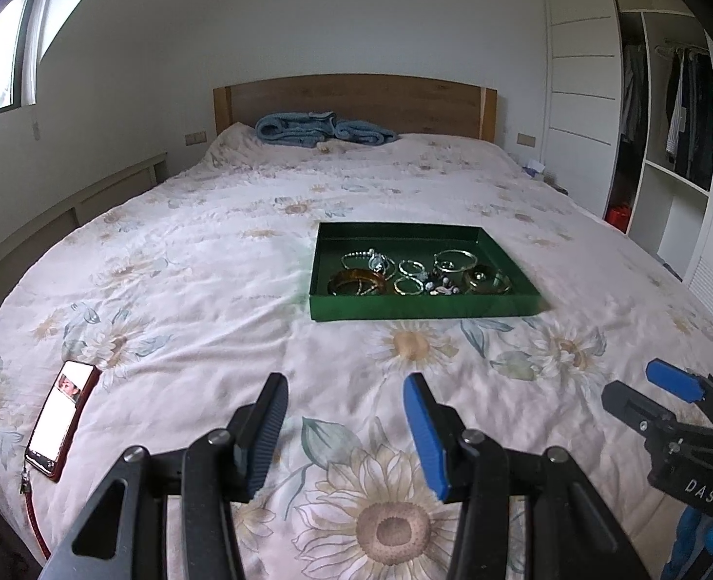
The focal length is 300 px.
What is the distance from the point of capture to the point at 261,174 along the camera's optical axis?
1071 mm

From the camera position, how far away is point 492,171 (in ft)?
3.945

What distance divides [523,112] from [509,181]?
1.229 meters

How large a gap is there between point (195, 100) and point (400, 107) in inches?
54.34

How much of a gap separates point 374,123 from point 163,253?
1.601 meters

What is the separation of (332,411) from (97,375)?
0.290m

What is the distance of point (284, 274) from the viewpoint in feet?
1.387

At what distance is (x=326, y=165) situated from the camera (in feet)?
3.794

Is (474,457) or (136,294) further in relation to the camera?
(136,294)

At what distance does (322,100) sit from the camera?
1.586m

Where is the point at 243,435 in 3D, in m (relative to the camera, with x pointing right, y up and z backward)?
(-0.032, -0.041, -0.073)

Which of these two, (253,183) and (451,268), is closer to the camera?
(451,268)

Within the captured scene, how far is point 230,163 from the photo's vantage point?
1292 mm

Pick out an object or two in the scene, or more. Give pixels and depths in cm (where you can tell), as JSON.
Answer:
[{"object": "phone", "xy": [60, 423]}, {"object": "open wardrobe", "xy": [667, 132]}, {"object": "amber bangle", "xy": [357, 278]}, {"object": "wooden headboard", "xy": [350, 96], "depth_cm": 158.0}, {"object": "floral bedspread", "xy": [233, 274], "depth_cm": 42.5}, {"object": "blue folded towel", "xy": [321, 129], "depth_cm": 141.3}]

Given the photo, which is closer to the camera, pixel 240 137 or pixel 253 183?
pixel 253 183

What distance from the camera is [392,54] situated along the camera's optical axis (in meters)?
1.477

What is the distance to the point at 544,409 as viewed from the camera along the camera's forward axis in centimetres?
23.3

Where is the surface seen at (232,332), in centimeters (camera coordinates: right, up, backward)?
(-14.1, -4.8, -31.8)
